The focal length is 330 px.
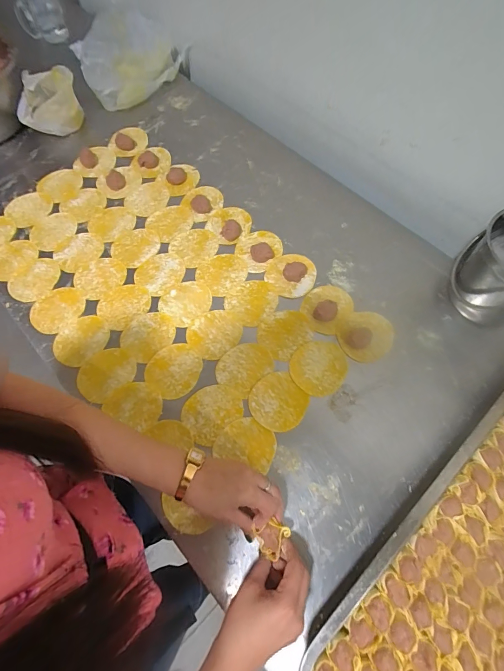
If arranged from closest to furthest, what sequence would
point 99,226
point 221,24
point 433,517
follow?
point 433,517 → point 99,226 → point 221,24

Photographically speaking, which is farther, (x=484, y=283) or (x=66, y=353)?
(x=66, y=353)

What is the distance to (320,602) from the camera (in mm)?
395

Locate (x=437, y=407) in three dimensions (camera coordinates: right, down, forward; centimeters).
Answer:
(26.2, 10.1, 47.2)

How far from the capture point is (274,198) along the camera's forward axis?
62.8 cm

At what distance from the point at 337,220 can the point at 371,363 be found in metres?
0.271

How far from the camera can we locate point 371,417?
0.475 m

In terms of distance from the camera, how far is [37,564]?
19.8cm

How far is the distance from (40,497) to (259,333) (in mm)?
360

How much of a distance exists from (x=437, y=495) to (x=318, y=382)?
0.635 ft

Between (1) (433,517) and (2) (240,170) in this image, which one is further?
(2) (240,170)

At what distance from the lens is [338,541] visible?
42.1 centimetres

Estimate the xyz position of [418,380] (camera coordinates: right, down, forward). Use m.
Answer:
(0.244, 0.065, 0.488)

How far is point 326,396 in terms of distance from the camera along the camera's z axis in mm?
483

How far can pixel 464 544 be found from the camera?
1.267 ft

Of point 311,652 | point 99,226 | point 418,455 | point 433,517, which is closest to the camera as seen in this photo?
point 311,652

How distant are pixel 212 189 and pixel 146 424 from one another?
17.67 inches

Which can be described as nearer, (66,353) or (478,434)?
(478,434)

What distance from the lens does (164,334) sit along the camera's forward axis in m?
0.530

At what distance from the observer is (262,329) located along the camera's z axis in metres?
0.528

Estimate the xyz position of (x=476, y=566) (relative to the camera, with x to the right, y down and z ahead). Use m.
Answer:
(0.249, 0.255, 0.376)

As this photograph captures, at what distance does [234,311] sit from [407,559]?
0.389 metres

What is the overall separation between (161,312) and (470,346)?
48.5 centimetres
